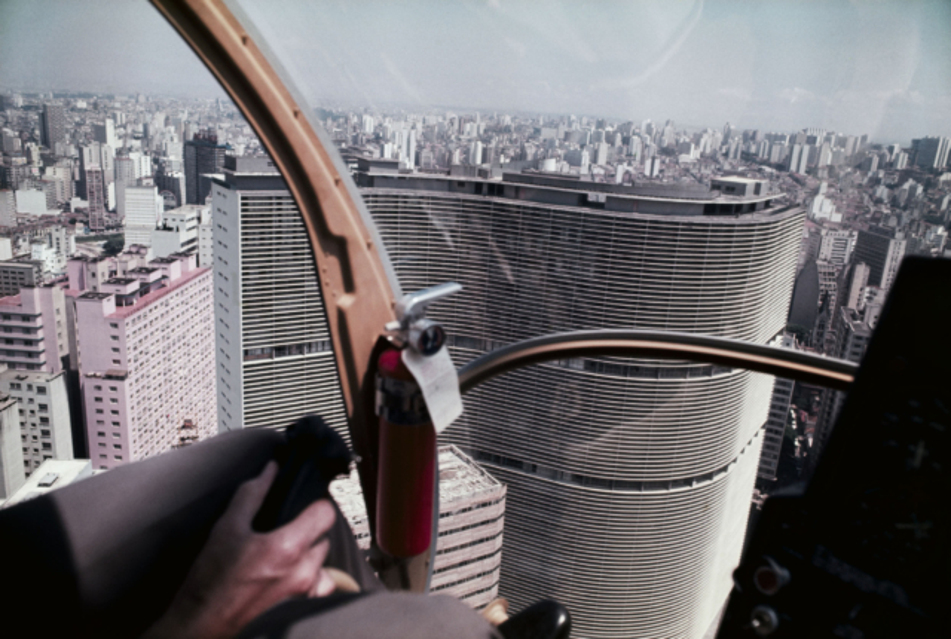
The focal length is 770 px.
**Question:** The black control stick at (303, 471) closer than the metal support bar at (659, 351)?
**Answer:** yes

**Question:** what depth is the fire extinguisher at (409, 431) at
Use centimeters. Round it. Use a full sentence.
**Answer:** From the lens, the fire extinguisher at (409, 431) is about 118 centimeters away.

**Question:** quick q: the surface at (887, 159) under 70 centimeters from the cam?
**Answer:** no

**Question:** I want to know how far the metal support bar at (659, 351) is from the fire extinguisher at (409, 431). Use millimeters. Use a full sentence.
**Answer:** From the metal support bar at (659, 351) to the fire extinguisher at (409, 431) it is 413 millimeters.

